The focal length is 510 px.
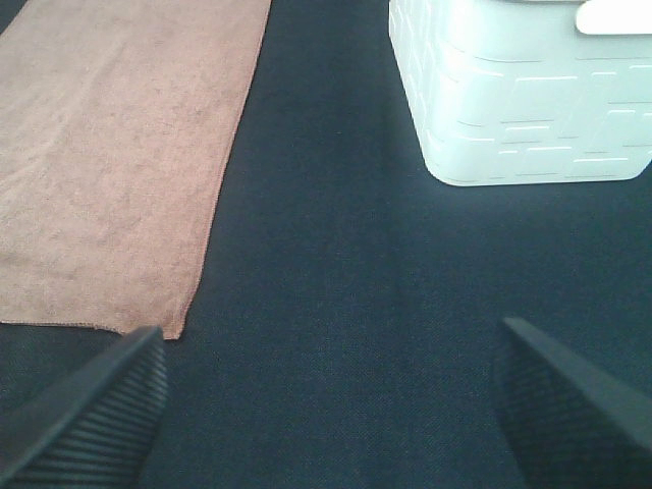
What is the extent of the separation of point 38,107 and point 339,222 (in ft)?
1.129

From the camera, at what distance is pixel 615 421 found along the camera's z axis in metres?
0.075

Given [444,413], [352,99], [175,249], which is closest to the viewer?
[444,413]

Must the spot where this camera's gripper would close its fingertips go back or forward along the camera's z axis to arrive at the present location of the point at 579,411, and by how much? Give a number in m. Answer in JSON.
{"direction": "back", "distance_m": 0.035}

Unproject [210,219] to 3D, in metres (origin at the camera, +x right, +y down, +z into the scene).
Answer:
(-0.101, -0.007, 0.446)

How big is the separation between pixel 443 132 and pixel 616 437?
0.395 meters

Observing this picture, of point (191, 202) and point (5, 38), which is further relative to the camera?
point (5, 38)

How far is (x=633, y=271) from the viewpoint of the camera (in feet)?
1.396

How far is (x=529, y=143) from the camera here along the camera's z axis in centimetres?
44.6

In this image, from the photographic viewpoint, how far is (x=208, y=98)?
555 mm

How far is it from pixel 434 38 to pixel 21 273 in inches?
15.10

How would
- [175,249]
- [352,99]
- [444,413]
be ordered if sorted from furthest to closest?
1. [352,99]
2. [175,249]
3. [444,413]

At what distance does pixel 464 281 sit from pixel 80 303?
11.80 inches

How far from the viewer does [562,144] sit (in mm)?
449

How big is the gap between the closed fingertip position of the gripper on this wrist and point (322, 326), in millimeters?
268

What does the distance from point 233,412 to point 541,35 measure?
33.6cm

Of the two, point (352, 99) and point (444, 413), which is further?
point (352, 99)

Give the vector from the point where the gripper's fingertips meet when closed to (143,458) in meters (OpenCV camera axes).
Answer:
(-0.038, 0.017, -0.014)

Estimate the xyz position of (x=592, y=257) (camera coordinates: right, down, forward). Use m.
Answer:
(0.224, 0.026, 0.434)

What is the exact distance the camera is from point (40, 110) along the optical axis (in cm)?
53.3

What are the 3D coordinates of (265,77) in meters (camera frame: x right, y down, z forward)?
(-0.069, -0.170, 0.581)

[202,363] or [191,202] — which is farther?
[191,202]

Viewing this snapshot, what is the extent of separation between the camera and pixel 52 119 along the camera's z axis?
0.524 m

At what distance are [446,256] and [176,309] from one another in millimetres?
223

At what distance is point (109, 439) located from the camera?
91 millimetres

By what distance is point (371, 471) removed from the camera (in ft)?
1.059

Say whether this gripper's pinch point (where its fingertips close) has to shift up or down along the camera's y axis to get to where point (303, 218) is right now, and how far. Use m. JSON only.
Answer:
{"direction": "up", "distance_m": 0.039}
